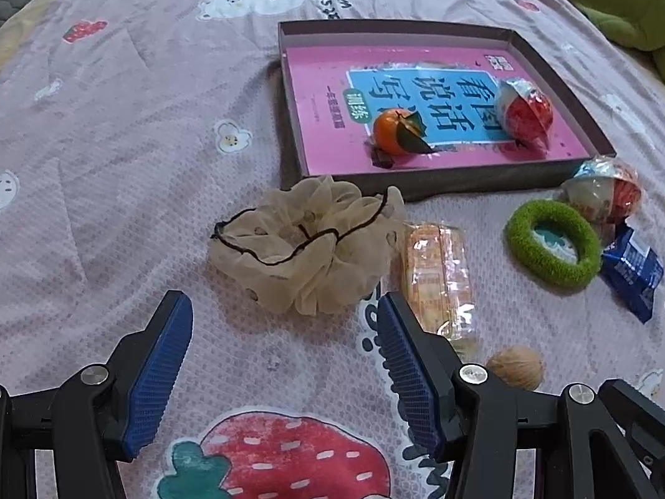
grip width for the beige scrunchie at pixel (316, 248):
10 cm
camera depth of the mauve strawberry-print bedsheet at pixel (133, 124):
32 cm
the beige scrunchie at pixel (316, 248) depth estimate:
19 cm
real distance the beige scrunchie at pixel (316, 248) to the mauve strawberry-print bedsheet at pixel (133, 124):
22 cm
